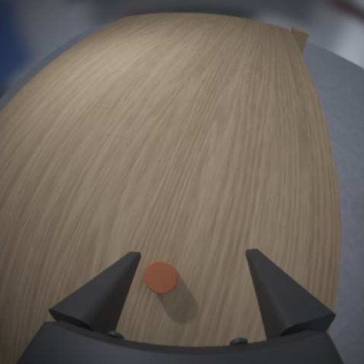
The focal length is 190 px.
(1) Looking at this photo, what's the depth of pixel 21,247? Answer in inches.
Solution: 7.3
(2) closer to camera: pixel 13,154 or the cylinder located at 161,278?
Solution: cylinder located at 161,278
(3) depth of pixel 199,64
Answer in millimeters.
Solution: 350
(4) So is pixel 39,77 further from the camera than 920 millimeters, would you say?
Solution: no
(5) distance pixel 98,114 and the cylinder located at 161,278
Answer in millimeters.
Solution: 273
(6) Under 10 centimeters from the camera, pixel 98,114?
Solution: no
